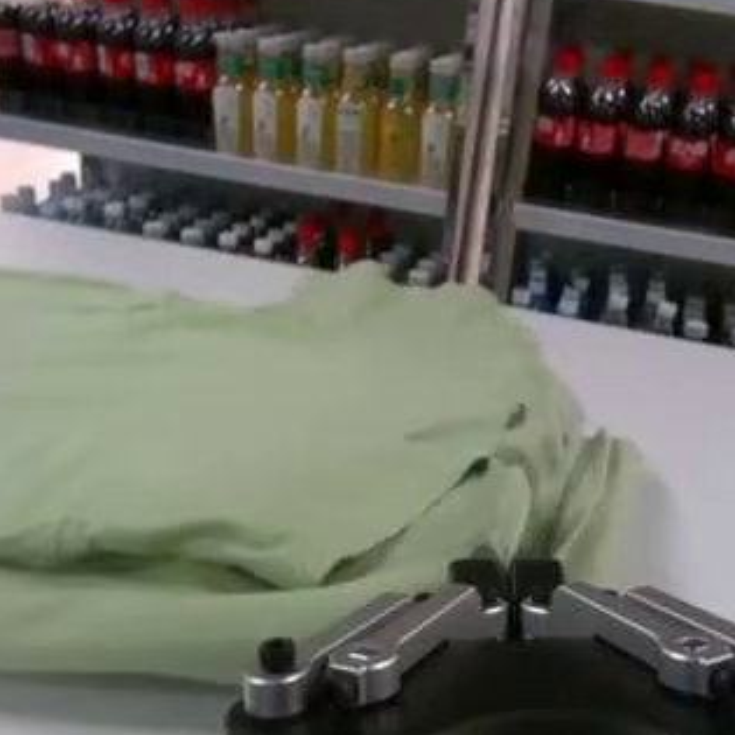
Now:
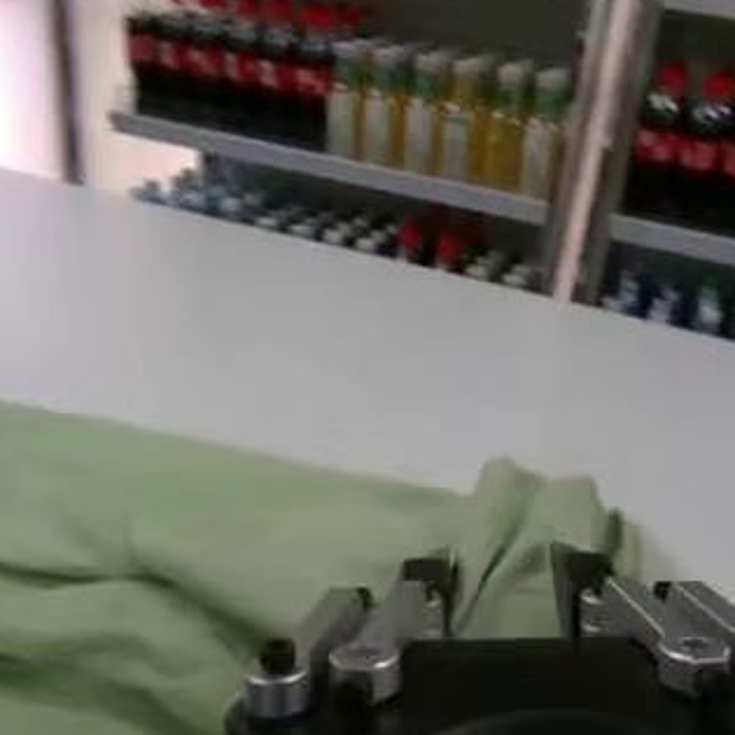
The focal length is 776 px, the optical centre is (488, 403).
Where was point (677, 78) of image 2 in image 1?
[573, 61]
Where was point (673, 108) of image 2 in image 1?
[568, 92]
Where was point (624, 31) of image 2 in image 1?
[515, 13]
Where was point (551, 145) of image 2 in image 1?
[449, 134]
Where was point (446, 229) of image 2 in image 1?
[347, 226]
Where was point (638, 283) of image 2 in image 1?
[546, 272]
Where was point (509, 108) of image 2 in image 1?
[403, 97]
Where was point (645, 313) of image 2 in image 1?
[555, 303]
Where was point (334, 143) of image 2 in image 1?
[222, 140]
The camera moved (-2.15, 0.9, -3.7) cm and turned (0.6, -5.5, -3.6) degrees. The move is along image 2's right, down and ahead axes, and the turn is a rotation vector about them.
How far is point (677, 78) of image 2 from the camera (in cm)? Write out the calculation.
In image 1: (573, 61)
Lens distortion: small
Corrected for the turn = (573, 61) rotated by (-0.6, 5.5, 3.6) degrees = (670, 74)
Disparity in x = 670 − 677 = -7 px, too small to triangulate
Estimated depth ≈ 120.8 cm
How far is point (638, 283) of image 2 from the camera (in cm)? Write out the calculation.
In image 1: (546, 272)
Lens distortion: small
Corrected for the turn = (546, 272) rotated by (-0.6, 5.5, 3.6) degrees = (629, 285)
Disparity in x = 629 − 638 = -9 px, too small to triangulate
Estimated depth ≈ 147.7 cm
